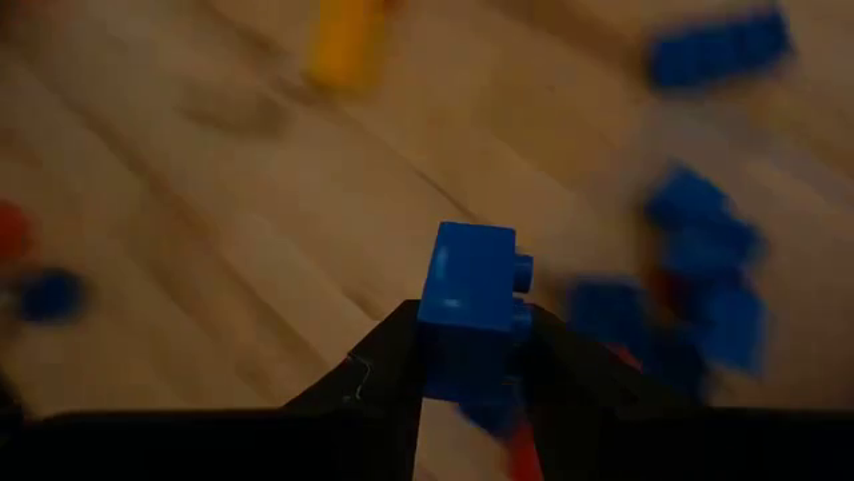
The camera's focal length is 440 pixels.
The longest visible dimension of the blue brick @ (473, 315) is 42 millimeters.
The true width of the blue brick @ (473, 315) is 24 millimeters.
